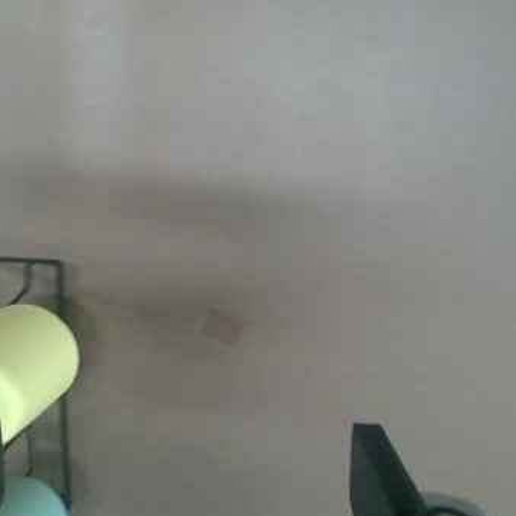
Input: The yellow cup near column 16, row 365: nearer than 0.45 m to the end effector's fingertips?
(1) Yes
(2) No
Output: (1) Yes
